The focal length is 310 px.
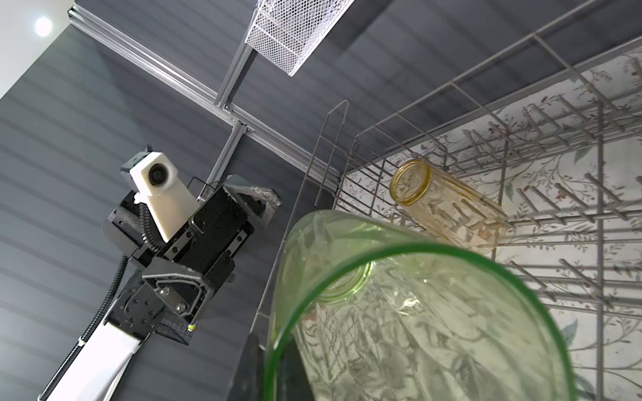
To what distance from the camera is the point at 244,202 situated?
33.0 cm

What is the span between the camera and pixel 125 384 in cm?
70.6

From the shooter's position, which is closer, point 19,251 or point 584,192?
point 584,192

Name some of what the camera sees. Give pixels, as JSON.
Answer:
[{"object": "amber ribbed glass", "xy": [447, 211]}]

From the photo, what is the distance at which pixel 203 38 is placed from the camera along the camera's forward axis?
2.354 ft

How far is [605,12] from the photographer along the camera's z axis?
0.48 m

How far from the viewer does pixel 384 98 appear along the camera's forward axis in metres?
0.74

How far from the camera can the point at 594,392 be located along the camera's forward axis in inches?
14.19

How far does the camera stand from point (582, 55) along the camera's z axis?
0.54 m

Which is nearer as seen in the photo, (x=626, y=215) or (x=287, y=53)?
(x=626, y=215)

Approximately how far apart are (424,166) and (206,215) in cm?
27.3

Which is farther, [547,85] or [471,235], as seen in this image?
[547,85]

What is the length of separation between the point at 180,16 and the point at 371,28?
45.7 centimetres

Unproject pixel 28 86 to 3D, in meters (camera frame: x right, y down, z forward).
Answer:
(-0.755, -0.276, 0.667)

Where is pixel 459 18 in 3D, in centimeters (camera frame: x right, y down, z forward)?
(22.3, -28.4, 53.1)

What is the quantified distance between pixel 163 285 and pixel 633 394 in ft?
1.40

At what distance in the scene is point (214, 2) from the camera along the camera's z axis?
24.19 inches

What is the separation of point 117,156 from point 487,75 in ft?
2.87
